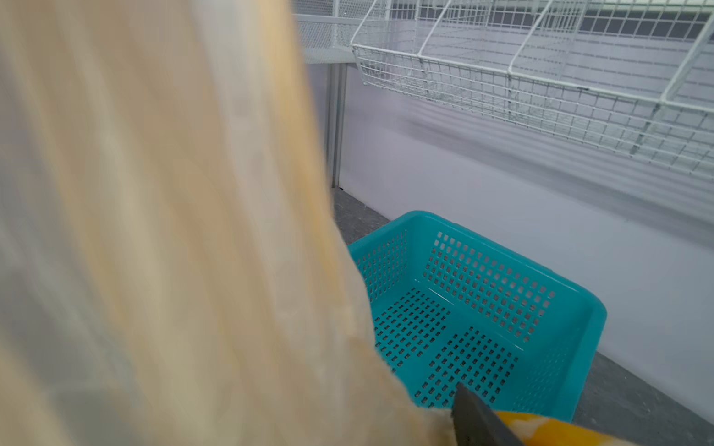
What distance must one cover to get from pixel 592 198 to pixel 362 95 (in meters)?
0.455

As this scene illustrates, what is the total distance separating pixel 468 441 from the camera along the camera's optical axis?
8.1cm

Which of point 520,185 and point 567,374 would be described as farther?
point 520,185

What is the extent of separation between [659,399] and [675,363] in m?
0.054

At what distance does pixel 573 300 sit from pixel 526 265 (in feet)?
0.198

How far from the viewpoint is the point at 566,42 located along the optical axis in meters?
0.404

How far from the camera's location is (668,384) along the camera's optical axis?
0.423m

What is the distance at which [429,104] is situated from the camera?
0.576m

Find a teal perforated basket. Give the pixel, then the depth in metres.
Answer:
(489, 301), 0.446 metres

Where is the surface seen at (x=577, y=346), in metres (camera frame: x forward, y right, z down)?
(0.311, 0.214, 0.114)

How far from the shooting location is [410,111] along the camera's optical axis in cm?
60.8

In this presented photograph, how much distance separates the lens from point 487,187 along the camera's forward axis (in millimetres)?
535

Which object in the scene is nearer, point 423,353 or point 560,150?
point 423,353

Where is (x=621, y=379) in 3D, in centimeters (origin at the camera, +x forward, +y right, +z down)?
(41.0, 33.7, 18.9)

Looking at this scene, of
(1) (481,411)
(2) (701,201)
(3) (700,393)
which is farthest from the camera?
(3) (700,393)

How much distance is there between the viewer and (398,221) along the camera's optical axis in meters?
0.465

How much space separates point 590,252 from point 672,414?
0.630 feet

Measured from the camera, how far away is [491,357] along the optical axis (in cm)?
41.3
